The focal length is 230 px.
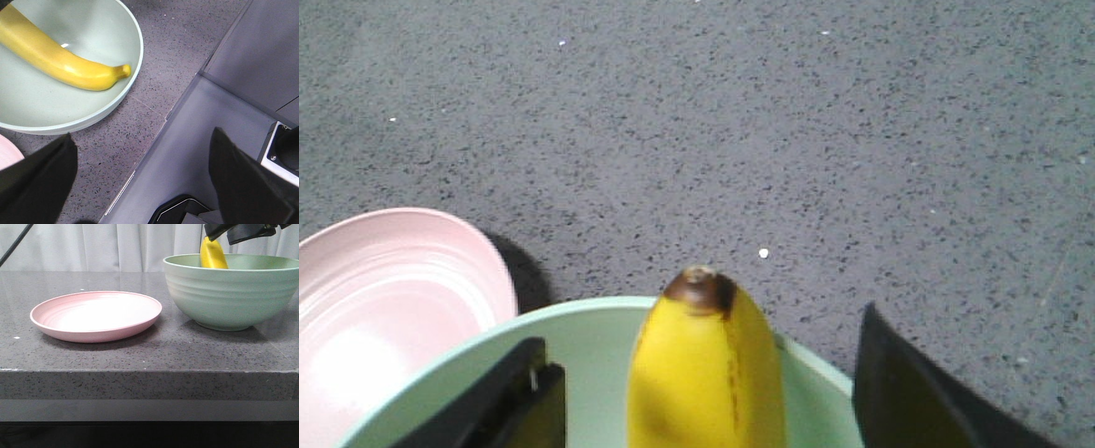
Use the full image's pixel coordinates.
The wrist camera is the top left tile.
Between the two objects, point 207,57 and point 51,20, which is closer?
point 51,20

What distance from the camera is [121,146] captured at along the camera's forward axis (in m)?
0.30

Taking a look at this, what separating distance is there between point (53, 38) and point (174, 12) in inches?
8.57

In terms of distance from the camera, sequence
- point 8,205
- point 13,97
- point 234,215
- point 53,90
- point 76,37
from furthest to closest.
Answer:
point 76,37
point 53,90
point 13,97
point 234,215
point 8,205

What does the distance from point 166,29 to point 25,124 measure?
0.27 m

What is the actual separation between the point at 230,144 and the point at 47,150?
74 millimetres

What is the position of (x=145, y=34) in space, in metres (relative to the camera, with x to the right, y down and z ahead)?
(-0.007, -0.114, 0.390)

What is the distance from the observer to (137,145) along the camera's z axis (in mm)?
300

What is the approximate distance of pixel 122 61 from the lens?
1.005 ft

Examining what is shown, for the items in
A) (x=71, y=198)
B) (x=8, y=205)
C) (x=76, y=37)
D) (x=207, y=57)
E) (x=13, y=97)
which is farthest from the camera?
(x=207, y=57)

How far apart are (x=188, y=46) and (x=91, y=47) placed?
0.527ft

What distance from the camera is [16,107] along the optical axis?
279mm

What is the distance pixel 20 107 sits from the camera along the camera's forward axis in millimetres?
282

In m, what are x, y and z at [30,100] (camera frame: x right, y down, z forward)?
(-0.153, -0.001, 0.296)

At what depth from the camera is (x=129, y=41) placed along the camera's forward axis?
0.923ft

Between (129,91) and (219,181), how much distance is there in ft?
0.80

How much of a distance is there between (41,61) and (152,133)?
0.17 meters

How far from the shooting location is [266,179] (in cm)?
7.6

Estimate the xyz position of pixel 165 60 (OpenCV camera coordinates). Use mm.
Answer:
(25, -68, 370)

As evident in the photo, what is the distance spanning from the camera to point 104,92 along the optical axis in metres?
0.31

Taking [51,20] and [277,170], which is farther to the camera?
[277,170]

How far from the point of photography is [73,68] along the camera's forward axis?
28.4 cm

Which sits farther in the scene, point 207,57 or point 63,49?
point 207,57
